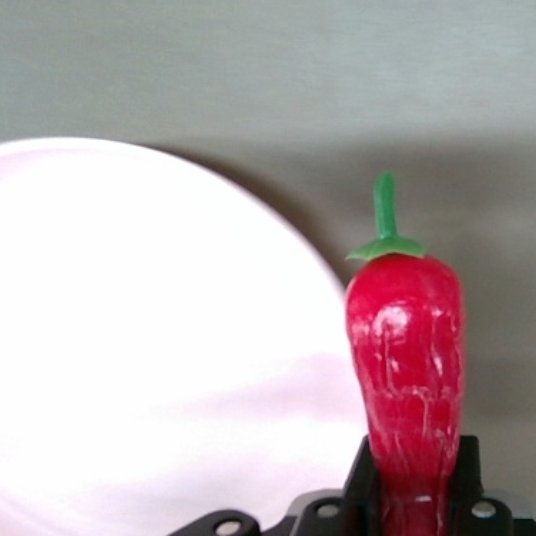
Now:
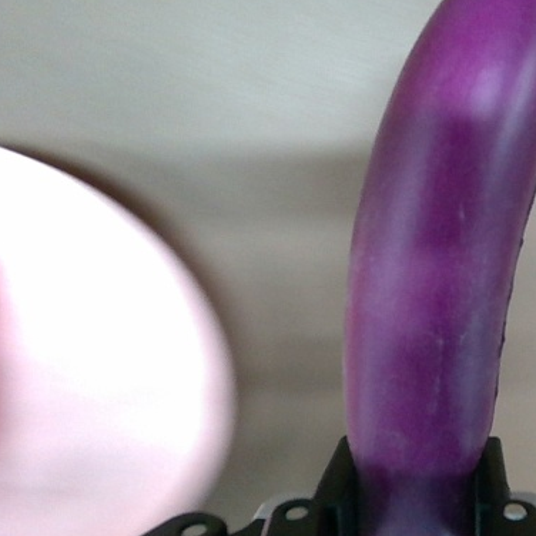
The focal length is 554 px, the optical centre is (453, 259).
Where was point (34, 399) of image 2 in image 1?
[170, 405]
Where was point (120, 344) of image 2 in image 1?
[252, 348]
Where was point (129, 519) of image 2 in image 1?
hidden
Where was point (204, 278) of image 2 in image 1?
[336, 276]
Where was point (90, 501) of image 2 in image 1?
hidden
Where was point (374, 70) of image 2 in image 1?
[522, 32]
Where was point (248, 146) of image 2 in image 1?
[382, 127]
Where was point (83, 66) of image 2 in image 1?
[210, 48]
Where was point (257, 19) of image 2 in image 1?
out of view
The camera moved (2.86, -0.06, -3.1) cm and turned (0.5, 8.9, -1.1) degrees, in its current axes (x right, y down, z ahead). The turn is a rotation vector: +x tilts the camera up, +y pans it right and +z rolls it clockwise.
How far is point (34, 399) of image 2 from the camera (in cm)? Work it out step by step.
In image 1: (170, 405)
Lens distortion: small
Without the rotation = (170, 405) rotated by (-0.5, -8.9, 1.1) degrees = (47, 418)
Disparity in y = 418 − 399 = 19 px
Pixels from centre = 418 − 259 = 159 px
Depth = (focal length × move down − pixels from centre × move ahead) ÷ disparity = (554 × (-0.06) − 159 × (-3.1)) ÷ 19 = (-33.24 − (-492.9)) ÷ 19 = 459.66 ÷ 19 = 24.2 cm
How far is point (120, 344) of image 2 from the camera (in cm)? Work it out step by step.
In image 1: (252, 348)
Lens distortion: small
Without the rotation = (252, 348) rotated by (-0.5, -8.9, 1.1) degrees = (146, 355)
Disparity in x = 146 − 120 = 26 px
Pixels from centre = 146 − 453 = -307 px
Depth = (focal length × move right − pixels from centre × move ahead) ÷ disparity = (554 × 2.86 − (-307) × (-3.1)) ÷ 26 = (1584.44 − 951.7) ÷ 26 = 632.74 ÷ 26 = 24.3 cm
